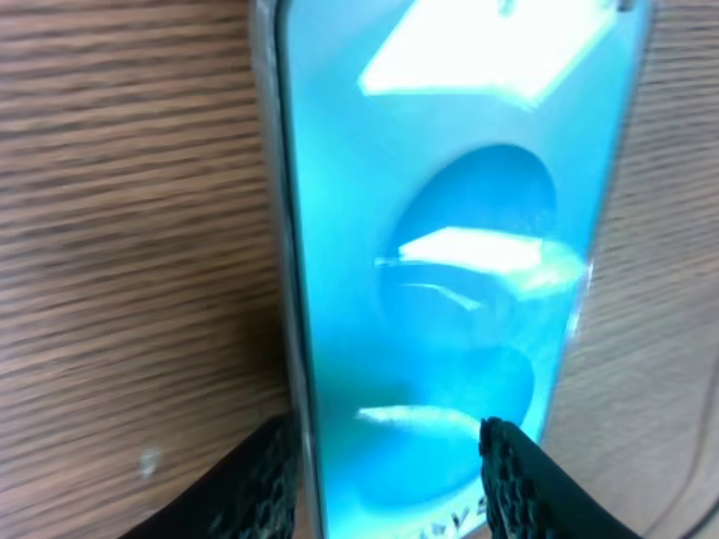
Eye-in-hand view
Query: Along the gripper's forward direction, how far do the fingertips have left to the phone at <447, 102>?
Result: 1.2 centimeters
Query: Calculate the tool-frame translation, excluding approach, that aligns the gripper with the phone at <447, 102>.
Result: 0.9 centimeters right and 6.2 centimeters up
